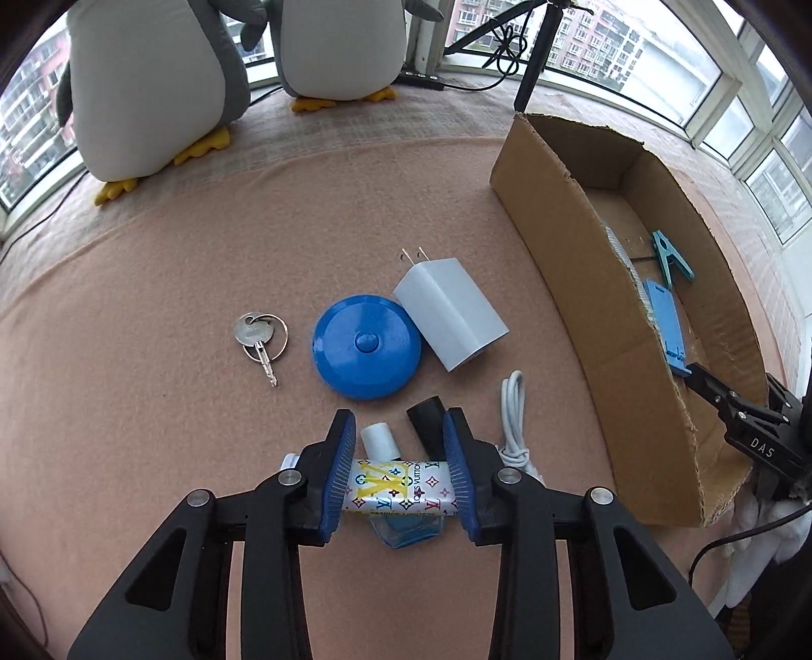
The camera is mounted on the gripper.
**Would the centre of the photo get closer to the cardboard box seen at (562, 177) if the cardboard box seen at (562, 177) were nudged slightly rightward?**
no

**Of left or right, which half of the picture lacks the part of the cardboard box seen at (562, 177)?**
left

